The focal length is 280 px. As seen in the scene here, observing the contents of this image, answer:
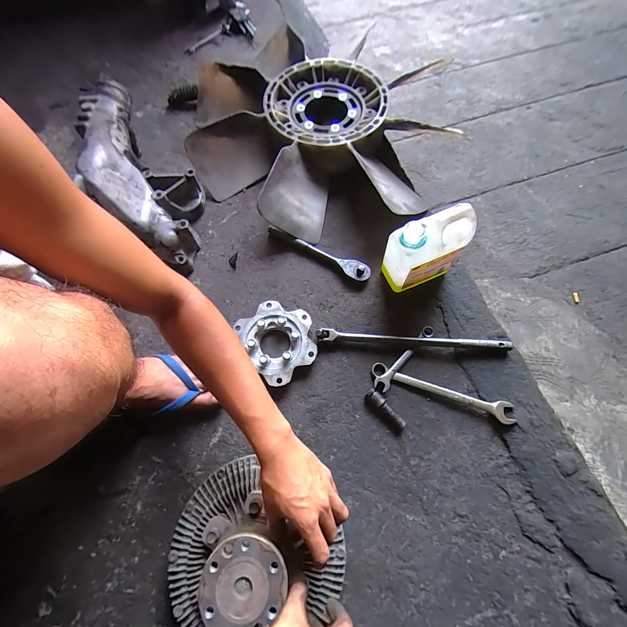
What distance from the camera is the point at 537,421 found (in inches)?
18.52

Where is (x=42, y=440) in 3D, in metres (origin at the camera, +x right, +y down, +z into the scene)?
(-0.130, 0.061, 0.132)

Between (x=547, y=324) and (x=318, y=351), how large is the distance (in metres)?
0.651

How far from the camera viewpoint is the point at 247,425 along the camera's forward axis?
33.6 cm

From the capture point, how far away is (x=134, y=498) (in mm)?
448

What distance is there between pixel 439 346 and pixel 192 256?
0.543 m

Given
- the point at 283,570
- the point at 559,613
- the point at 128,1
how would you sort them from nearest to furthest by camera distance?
the point at 283,570 → the point at 559,613 → the point at 128,1

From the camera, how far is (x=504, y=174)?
1068mm

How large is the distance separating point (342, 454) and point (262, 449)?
194 mm

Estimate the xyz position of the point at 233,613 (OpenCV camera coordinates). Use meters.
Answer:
(-0.088, 0.329, 0.303)

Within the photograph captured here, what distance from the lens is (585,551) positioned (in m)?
0.411

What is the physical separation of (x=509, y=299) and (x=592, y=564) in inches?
23.12

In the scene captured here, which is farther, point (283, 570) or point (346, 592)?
point (346, 592)

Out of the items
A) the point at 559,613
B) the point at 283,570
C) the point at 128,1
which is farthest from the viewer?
the point at 128,1

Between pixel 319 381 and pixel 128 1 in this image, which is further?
pixel 128 1

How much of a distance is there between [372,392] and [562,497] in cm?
33.0

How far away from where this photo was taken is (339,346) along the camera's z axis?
53.5 cm

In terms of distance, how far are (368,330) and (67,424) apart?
1.548 feet

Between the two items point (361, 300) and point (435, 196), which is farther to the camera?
point (435, 196)

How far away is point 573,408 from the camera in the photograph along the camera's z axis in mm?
596

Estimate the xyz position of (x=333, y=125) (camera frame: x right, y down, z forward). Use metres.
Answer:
(0.047, -0.441, 0.650)

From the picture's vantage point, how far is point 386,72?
5.400 feet

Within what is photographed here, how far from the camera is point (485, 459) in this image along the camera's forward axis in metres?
0.466
